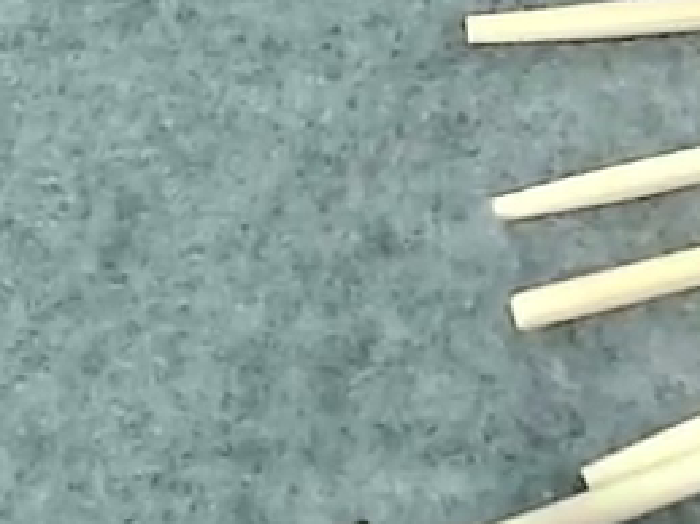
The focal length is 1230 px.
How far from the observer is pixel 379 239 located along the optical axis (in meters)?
0.170

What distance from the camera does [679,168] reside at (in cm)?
16.8

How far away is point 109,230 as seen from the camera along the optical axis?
0.580 feet

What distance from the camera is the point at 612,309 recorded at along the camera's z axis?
0.166 metres

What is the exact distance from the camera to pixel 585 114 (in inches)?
6.77

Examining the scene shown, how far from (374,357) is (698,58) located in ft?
0.208

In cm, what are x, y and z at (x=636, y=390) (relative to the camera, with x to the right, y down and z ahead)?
(3.9, 1.7, 16.2)

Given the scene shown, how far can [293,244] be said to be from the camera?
171 millimetres

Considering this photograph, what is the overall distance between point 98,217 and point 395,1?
0.052 meters

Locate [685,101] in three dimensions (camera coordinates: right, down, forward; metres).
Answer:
(0.047, -0.023, 0.171)

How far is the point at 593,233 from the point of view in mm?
168

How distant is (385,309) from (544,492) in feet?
0.108

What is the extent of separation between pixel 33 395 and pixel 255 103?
0.051 meters

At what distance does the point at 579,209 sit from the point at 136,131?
63mm

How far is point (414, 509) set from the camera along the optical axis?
0.530ft

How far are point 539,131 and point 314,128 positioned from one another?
32mm

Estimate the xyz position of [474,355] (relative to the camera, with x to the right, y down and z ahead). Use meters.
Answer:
(0.017, 0.013, 0.165)

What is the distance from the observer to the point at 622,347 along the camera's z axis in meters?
0.164
